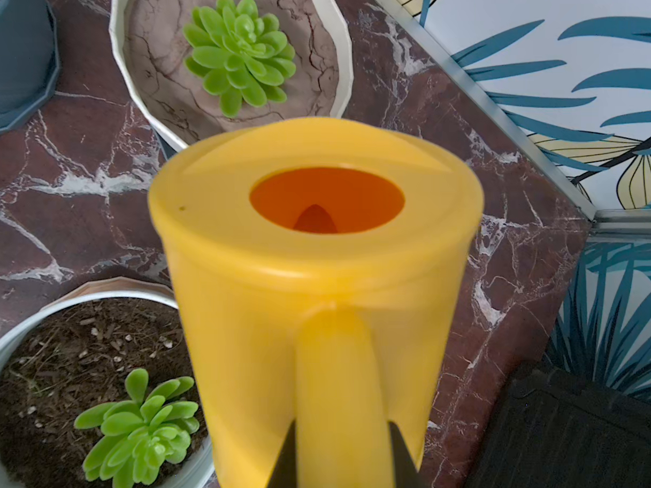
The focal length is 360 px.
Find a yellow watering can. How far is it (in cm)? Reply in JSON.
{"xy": [349, 320], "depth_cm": 7.2}
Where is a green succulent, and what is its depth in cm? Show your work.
Pixel: (242, 55)
Edges: (202, 77), (279, 31)
Size in pixels = sqrt((279 - 202)^2 + (77 - 31)^2) = 90 px
True size: about 5.3 cm
Depth = focal length * true size / size in pixels = 360 * 5.3 / 90 = 21.2 cm
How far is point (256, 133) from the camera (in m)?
0.116
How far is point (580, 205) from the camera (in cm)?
55.9
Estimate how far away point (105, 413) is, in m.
0.203
